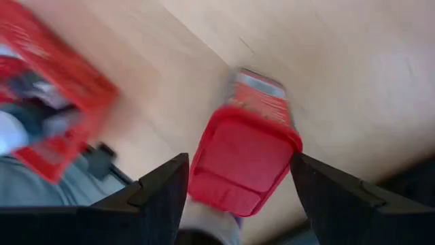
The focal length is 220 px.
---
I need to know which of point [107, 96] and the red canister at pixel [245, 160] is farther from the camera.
point [107, 96]
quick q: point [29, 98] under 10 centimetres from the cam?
no
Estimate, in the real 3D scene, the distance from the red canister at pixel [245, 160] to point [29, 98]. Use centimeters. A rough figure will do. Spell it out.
sixteen centimetres
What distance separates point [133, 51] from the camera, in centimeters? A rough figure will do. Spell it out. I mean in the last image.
nineteen centimetres
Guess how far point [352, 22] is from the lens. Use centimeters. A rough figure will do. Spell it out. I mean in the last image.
fourteen centimetres
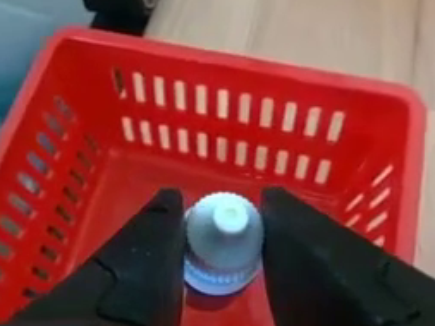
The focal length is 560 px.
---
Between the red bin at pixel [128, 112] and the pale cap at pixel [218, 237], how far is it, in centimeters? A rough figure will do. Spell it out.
ten centimetres
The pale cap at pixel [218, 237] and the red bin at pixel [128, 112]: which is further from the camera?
the red bin
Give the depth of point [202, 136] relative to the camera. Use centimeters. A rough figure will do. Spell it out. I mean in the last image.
twenty centimetres
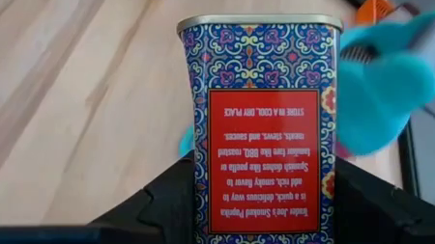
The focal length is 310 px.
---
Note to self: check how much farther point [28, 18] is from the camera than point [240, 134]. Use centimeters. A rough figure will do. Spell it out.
twenty-three centimetres
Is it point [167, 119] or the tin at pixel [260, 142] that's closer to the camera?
the tin at pixel [260, 142]
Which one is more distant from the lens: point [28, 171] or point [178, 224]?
point [28, 171]
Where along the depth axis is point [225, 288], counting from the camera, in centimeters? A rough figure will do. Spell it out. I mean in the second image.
eleven centimetres
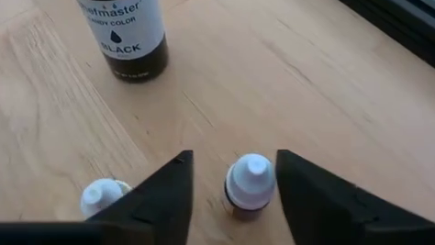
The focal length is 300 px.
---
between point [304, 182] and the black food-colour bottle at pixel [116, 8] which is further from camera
the black food-colour bottle at pixel [116, 8]
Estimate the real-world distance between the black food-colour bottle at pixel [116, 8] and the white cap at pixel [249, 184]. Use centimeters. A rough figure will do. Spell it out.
eight centimetres
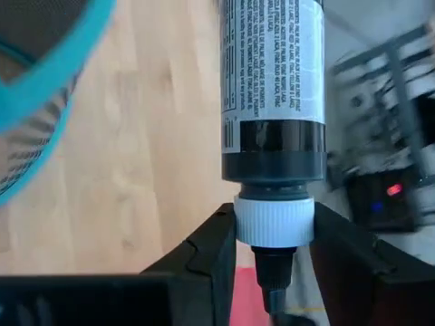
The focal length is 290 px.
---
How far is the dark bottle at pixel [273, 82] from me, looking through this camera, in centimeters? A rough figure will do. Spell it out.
eight centimetres
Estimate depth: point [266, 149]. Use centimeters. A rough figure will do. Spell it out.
nine centimetres
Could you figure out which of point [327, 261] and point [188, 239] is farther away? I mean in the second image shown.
point [188, 239]
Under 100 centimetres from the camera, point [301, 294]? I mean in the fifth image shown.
no
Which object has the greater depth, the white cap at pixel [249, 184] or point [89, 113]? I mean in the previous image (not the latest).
point [89, 113]
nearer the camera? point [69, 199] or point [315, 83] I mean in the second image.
point [315, 83]
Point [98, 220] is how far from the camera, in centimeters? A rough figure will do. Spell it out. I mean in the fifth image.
thirty-one centimetres
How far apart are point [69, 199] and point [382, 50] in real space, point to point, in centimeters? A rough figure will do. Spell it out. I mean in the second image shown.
fourteen centimetres
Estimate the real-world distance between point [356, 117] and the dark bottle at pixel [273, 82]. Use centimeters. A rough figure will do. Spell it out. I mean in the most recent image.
three hundred centimetres
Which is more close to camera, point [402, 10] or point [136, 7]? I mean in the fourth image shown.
point [136, 7]
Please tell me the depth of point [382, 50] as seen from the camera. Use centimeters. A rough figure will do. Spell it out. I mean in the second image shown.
twenty-three centimetres
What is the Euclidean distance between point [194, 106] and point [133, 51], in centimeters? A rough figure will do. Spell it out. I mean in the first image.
seven centimetres
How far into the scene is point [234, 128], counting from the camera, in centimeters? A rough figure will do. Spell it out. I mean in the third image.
eight centimetres
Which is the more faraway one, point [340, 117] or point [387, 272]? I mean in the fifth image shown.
point [340, 117]
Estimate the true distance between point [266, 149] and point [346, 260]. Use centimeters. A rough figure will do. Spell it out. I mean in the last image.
four centimetres
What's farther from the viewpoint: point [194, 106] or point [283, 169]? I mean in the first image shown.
point [194, 106]
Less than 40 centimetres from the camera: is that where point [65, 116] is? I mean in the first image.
yes
